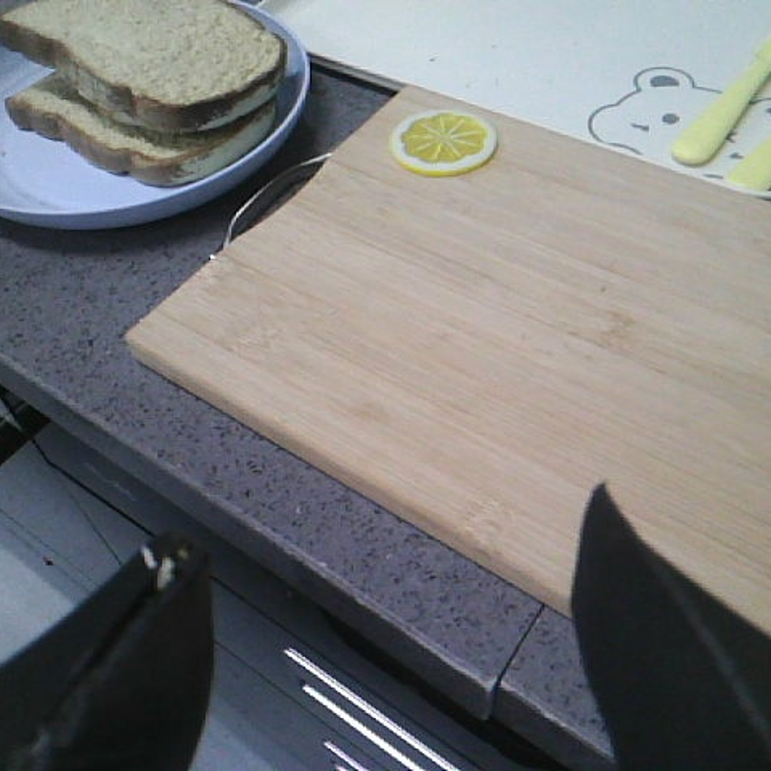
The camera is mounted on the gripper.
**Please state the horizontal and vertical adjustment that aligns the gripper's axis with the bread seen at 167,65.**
4.6 inches left / 2.9 inches up

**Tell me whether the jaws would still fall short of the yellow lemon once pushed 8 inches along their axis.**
yes

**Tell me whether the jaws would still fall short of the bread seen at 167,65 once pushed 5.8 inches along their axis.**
yes

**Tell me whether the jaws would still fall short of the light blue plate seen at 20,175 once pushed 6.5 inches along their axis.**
yes

